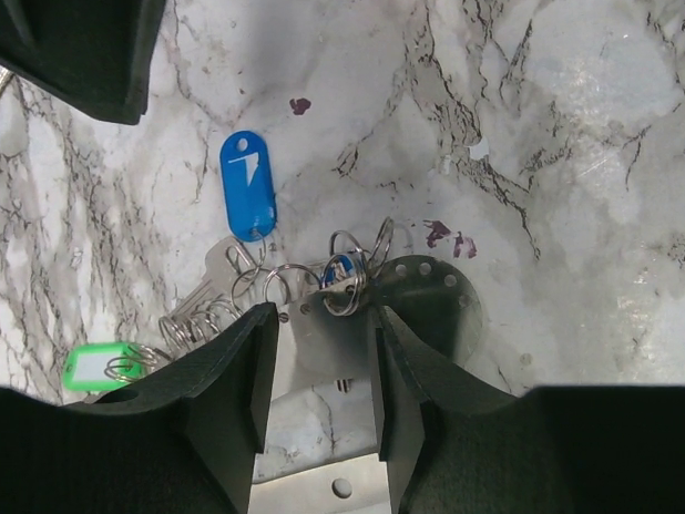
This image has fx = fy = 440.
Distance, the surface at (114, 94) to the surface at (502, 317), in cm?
Roughly 13.9 centimeters
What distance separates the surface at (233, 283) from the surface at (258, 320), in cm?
Roughly 6.6 centimeters
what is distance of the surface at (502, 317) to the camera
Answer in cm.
Roughly 15.3 centimeters
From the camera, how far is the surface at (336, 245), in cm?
Roughly 17.5 centimeters
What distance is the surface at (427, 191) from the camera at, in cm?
Roughly 16.4 centimeters
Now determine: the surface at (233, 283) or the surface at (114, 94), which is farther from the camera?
The surface at (233, 283)
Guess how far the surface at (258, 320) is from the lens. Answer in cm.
Roughly 12.8 centimeters
